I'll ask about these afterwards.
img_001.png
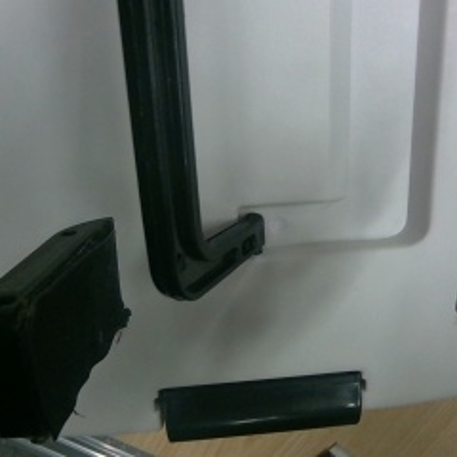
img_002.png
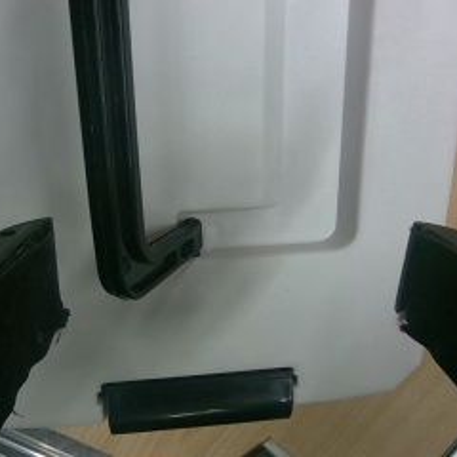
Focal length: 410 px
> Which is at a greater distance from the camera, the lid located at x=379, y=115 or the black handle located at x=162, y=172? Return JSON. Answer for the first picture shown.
{"estimate": "lid"}
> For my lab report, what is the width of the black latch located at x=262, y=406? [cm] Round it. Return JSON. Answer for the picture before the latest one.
{"estimate_cm": 2}
